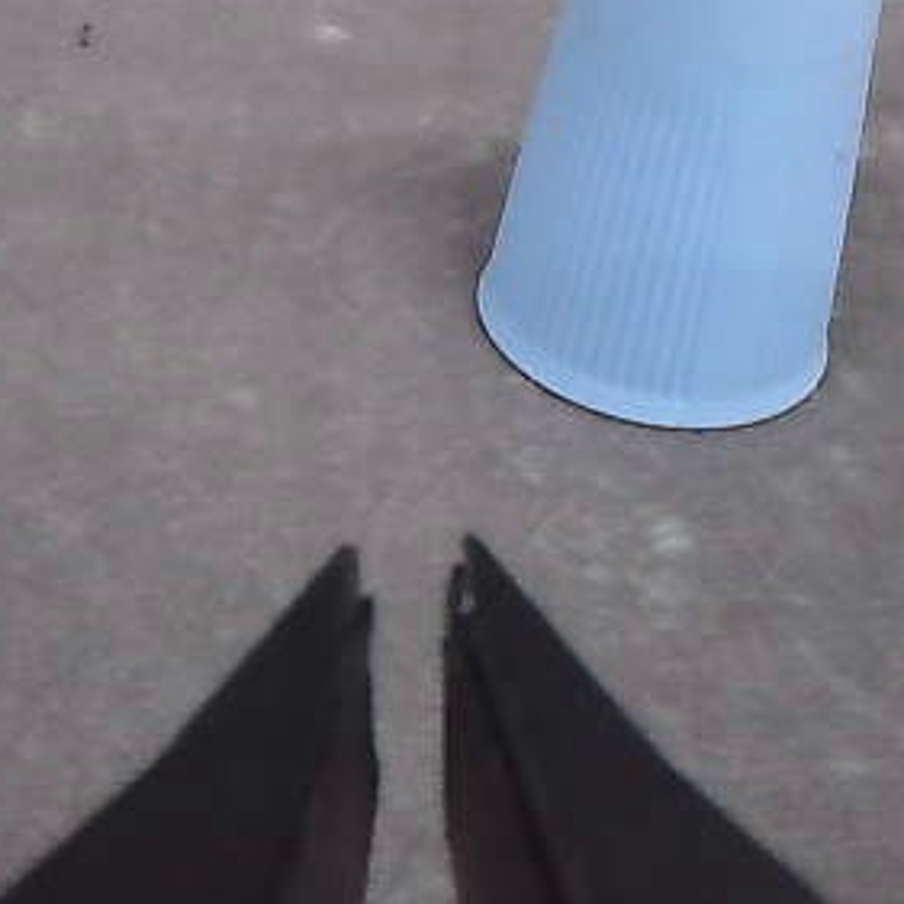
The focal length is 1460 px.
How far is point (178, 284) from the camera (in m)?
0.351
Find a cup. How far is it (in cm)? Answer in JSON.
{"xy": [664, 268], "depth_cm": 30.6}
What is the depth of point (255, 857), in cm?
7.9
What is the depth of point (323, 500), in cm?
29.5
